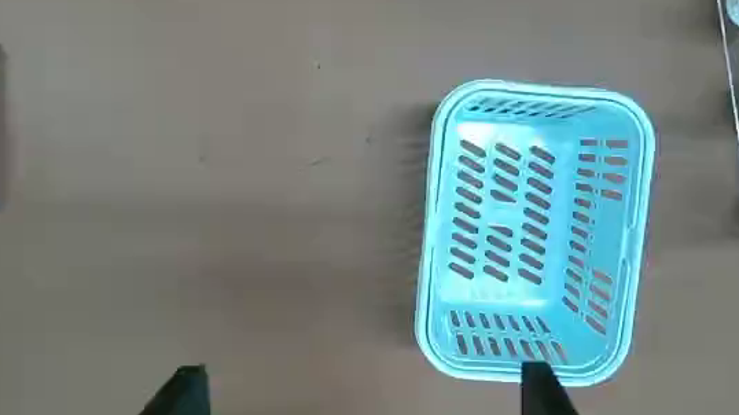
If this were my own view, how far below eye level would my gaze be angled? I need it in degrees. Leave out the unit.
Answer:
83
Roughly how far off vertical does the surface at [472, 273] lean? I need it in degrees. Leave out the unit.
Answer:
89
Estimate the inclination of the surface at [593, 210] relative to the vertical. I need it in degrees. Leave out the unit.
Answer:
4
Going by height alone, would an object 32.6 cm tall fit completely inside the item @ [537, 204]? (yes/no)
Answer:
No
